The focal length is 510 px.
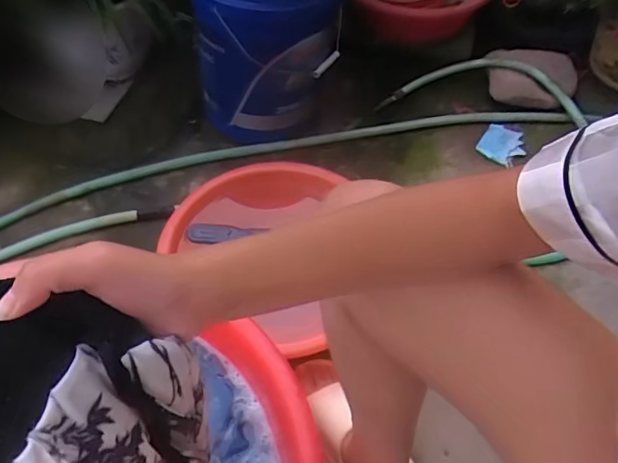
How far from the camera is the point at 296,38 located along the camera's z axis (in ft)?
2.79

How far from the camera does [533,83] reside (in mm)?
1091

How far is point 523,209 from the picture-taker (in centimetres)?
32.9

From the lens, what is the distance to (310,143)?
1.07 meters

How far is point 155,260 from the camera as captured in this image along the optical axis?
0.26 m

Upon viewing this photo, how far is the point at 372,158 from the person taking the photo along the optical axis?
1082 millimetres

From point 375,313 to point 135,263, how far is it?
0.712 feet

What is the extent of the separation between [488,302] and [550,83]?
0.84 metres

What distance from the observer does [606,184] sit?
11.30 inches

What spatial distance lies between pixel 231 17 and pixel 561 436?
722 millimetres

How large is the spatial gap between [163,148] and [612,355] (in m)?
0.90

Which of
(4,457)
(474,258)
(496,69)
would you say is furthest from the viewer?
(496,69)

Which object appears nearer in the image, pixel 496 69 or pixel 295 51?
pixel 295 51

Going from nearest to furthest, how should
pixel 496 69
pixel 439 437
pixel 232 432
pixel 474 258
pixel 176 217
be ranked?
pixel 474 258 → pixel 232 432 → pixel 439 437 → pixel 176 217 → pixel 496 69

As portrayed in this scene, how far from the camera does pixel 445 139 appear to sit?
1091 mm

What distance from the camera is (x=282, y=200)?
0.90 metres

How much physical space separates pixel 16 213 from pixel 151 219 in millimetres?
270

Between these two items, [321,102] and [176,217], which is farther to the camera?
[321,102]

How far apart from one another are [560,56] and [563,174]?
3.207 feet

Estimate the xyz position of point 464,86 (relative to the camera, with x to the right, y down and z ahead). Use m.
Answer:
(0.333, -0.315, 1.120)

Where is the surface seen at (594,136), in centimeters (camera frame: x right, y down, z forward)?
(16.0, -5.5, 30.3)

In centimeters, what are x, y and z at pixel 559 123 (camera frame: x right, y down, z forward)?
(51.4, -22.7, 109.9)

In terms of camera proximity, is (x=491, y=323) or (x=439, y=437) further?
(x=439, y=437)
